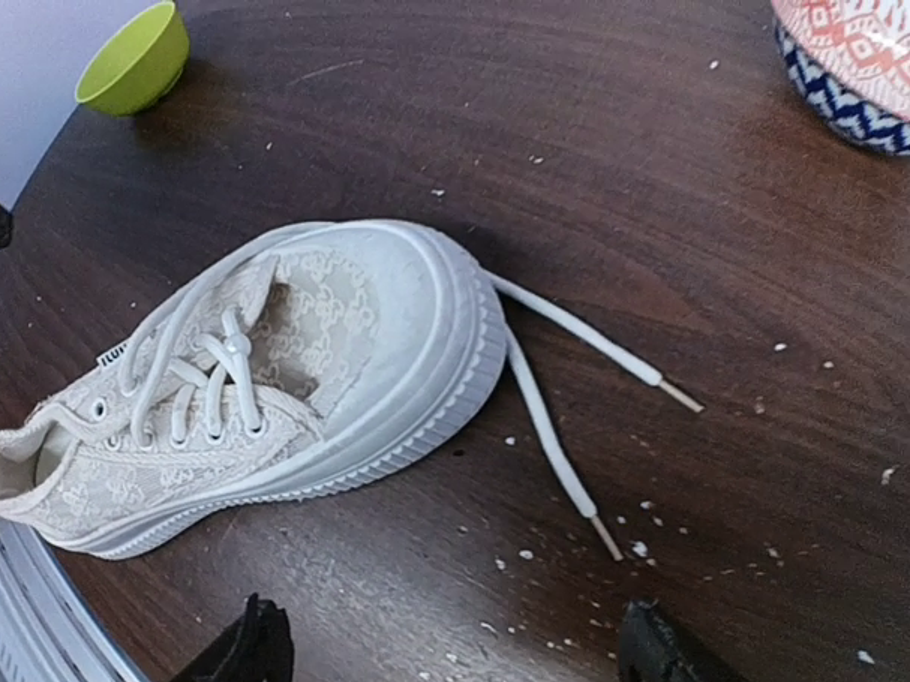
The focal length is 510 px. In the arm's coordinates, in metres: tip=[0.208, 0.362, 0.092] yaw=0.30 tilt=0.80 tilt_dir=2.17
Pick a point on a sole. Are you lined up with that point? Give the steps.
Sole: at (477, 370)
Where the gripper would land if lowered vertically: (521, 585)
Offset right in the image ≈ -0.006 m
Offset up in the image ≈ 0.071 m
Image right, in the arm's axes = (cos(yaw), sin(yaw)) = (cos(0.30), sin(0.30)) = (0.955, 0.296)
Image up, in the arm's axes = (-sin(yaw), cos(yaw)) = (-0.296, 0.955)
Move = offset right × image right + offset up × image up = -0.006 × (0.955, 0.296) + 0.071 × (-0.296, 0.955) = (-0.027, 0.066) m
Target = tip + move = (0.208, 0.362) + (-0.027, 0.066) = (0.181, 0.428) m
Distance to move = √((-0.027)² + 0.066²) = 0.071 m
Lined up (within 0.02 m)? 0.071 ≥ 0.02, so no
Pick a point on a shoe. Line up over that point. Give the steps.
Shoe: at (314, 363)
Where the gripper would land if lowered vertically: (521, 585)
Offset right in the image ≈ -0.057 m
Offset up in the image ≈ 0.074 m
Image right, in the arm's axes = (cos(yaw), sin(yaw)) = (cos(0.30), sin(0.30)) = (0.955, 0.296)
Image up, in the arm's axes = (-sin(yaw), cos(yaw)) = (-0.296, 0.955)
Move = offset right × image right + offset up × image up = -0.057 × (0.955, 0.296) + 0.074 × (-0.296, 0.955) = (-0.076, 0.054) m
Target = tip + move = (0.208, 0.362) + (-0.076, 0.054) = (0.132, 0.416) m
Distance to move = √((-0.076)² + 0.054²) = 0.093 m
Lined up to begin with (within 0.02 m)? 0.093 ≥ 0.02, so no
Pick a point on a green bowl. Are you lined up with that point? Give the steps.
Green bowl: at (138, 66)
Where the gripper would land if lowered vertically: (521, 585)
Offset right in the image ≈ -0.241 m
Offset up in the image ≈ 0.324 m
Image right, in the arm's axes = (cos(yaw), sin(yaw)) = (cos(0.30), sin(0.30)) = (0.955, 0.296)
Image up, in the arm's axes = (-sin(yaw), cos(yaw)) = (-0.296, 0.955)
Move = offset right × image right + offset up × image up = -0.241 × (0.955, 0.296) + 0.324 × (-0.296, 0.955) = (-0.326, 0.238) m
Target = tip + move = (0.208, 0.362) + (-0.326, 0.238) = (-0.118, 0.600) m
Distance to move = √((-0.326)² + 0.238²) = 0.404 m
Lined up (within 0.02 m)? 0.404 ≥ 0.02, so no
